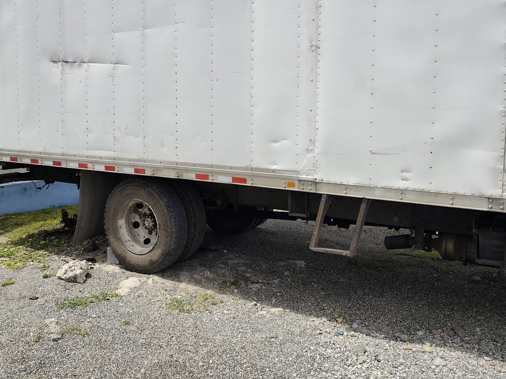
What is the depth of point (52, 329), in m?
3.123
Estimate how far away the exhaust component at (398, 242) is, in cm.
403.6
